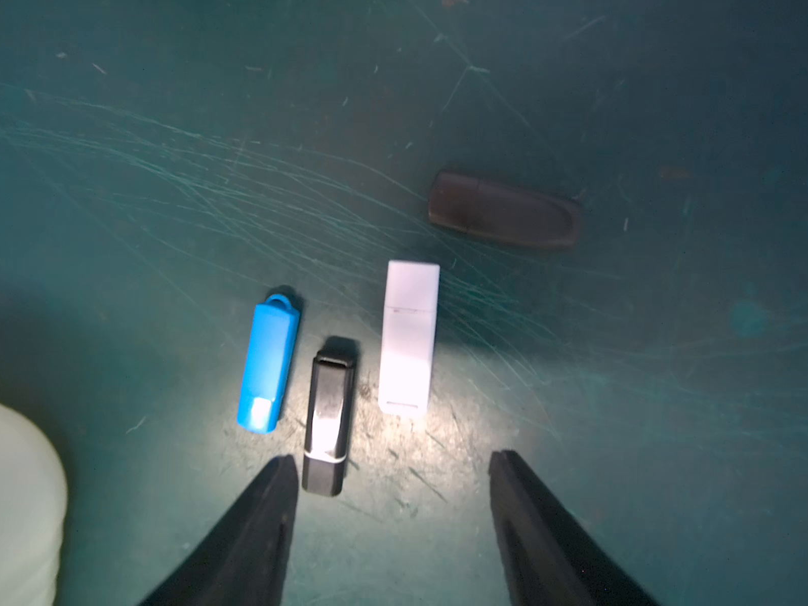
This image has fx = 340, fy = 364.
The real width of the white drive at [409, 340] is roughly 21 millimeters.
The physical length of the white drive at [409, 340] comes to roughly 57 millimeters.
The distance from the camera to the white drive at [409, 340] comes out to 134 millimeters.
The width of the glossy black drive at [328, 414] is 18 millimeters.
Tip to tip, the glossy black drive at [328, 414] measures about 64 millimeters.
